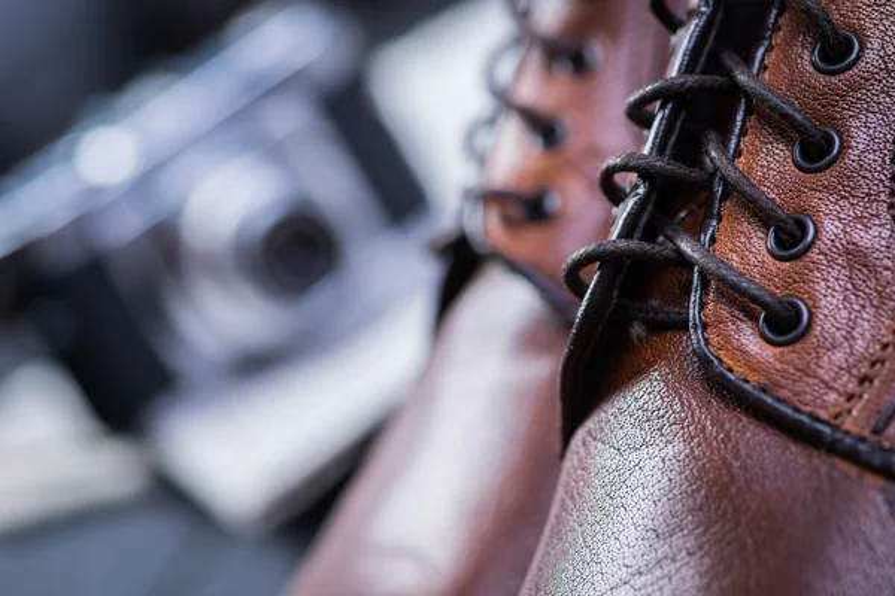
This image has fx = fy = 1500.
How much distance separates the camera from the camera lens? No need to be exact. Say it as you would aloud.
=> forty-two centimetres
